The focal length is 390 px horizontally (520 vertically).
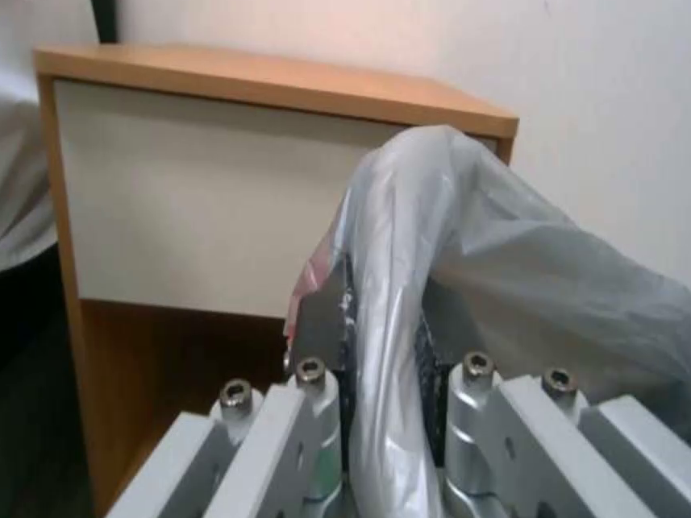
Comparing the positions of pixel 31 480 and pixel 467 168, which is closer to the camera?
pixel 467 168

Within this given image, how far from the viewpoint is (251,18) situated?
60.1 centimetres

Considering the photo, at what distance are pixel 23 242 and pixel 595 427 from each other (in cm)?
46.9

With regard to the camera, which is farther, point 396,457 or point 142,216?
point 142,216

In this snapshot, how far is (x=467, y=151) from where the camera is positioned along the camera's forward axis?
14.6 centimetres

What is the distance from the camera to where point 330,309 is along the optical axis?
0.120 meters

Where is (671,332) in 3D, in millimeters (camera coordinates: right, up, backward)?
(131, -22, -155)

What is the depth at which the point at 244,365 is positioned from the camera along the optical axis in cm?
66.1

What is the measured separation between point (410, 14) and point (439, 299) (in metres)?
0.574

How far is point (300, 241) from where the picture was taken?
0.364 meters

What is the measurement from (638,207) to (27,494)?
1034 mm

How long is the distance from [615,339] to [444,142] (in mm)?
93

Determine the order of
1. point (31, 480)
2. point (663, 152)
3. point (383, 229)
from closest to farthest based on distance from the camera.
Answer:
point (383, 229)
point (31, 480)
point (663, 152)

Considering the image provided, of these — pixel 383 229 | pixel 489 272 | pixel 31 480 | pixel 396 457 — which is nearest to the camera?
pixel 396 457

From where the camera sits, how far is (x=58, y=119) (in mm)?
320

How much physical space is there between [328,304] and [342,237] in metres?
0.029

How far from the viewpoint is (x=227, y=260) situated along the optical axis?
1.199 ft

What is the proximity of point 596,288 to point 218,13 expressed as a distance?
60.8cm

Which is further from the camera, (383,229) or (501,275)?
(501,275)

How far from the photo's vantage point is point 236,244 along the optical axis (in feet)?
1.187

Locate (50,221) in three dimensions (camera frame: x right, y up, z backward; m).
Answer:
(-0.315, 0.030, -0.413)

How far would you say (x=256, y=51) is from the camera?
24.21 inches

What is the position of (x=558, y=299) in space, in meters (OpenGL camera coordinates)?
(0.085, -0.012, -0.154)
